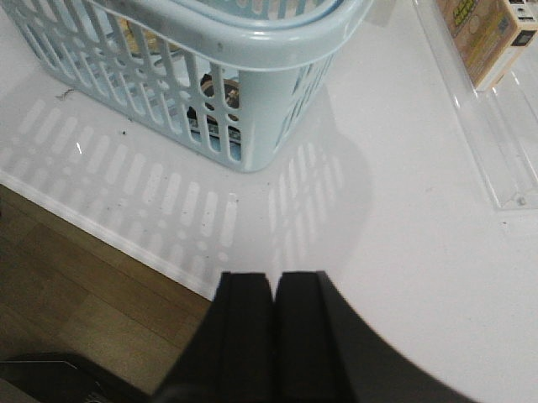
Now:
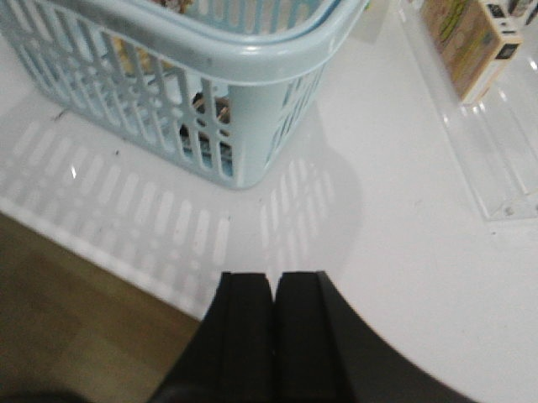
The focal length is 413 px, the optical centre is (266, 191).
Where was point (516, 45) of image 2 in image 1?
[533, 32]
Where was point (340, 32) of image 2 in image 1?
[355, 17]
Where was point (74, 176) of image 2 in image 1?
[80, 155]
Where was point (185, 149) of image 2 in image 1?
[192, 131]
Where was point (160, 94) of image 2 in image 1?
[168, 76]
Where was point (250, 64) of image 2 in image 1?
[261, 50]
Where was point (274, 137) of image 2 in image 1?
[283, 121]
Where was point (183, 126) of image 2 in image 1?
[191, 108]
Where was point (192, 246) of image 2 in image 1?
[197, 229]
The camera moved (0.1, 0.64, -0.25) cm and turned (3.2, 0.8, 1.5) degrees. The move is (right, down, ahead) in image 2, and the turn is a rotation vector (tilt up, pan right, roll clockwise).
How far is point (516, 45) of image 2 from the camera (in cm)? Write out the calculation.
In image 1: (533, 32)
Lens distortion: small
With the camera's turn undone = (533, 32) rotated by (-3.2, -0.8, -1.5) degrees = (516, 53)
Disparity in y = 53 - 45 = 8 px, too small to triangulate
Depth ≈ 39.1 cm
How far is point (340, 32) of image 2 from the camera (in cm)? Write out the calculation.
In image 1: (355, 17)
Lens distortion: small
With the camera's turn undone = (355, 17) rotated by (-3.2, -0.8, -1.5) degrees = (343, 42)
Disparity in y = 42 - 32 = 10 px
Pixels from centre = 42 - 191 = -149 px
Depth = (focal length * move down - pixels from centre * move ahead) / disparity = (413 * 0.64 - (-149) * (-0.25)) / 10 = (264.32 - 37.25) / 10 = 227.07 / 10 = 22.7 cm
